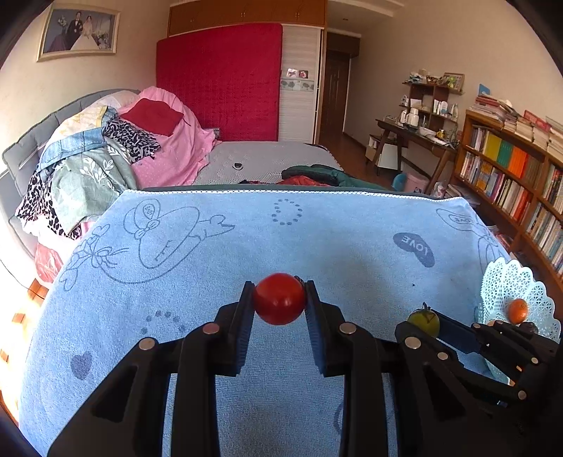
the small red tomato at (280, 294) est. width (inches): 1
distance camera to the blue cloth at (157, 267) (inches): 9
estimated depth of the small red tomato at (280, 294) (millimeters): 106
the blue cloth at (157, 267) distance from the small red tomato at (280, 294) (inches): 7
